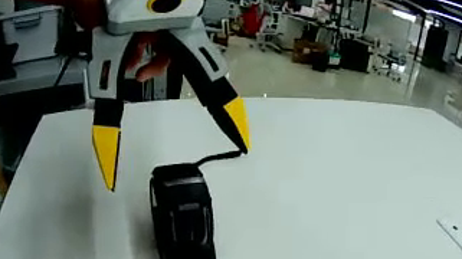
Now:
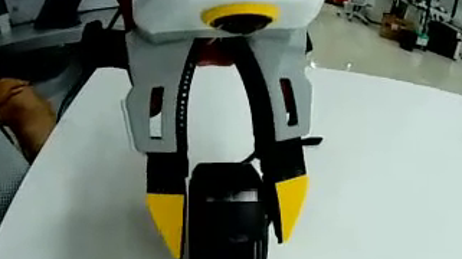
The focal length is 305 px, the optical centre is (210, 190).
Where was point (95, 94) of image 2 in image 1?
[48, 136]
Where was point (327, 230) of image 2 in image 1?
[258, 214]
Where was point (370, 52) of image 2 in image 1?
[284, 78]
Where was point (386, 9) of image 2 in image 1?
[297, 35]
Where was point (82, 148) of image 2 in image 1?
[49, 180]
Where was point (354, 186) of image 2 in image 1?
[275, 182]
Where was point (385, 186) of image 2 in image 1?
[300, 178]
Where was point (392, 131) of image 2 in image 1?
[302, 139]
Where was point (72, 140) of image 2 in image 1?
[38, 174]
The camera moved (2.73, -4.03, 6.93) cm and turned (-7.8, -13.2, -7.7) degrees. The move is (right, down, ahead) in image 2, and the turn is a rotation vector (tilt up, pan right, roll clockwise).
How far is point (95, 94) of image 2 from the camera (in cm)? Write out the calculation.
In image 1: (48, 136)
Lens distortion: too large to triangulate
Estimated depth ≈ 41.6 cm
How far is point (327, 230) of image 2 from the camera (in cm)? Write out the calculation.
In image 1: (258, 214)
Lens distortion: too large to triangulate
Estimated depth ≈ 24.6 cm
